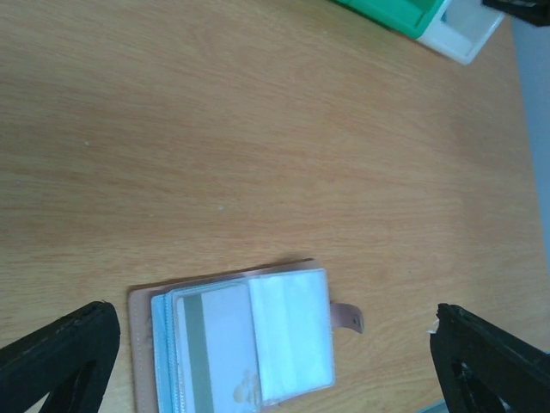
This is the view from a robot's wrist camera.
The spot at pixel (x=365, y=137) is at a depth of 37 centimeters.
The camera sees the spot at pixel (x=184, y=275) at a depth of 23 centimeters.
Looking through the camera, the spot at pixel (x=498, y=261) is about 50 centimeters away.
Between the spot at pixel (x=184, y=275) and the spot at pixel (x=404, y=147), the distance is 30 centimeters.
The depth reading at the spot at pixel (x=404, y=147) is 40 centimeters.
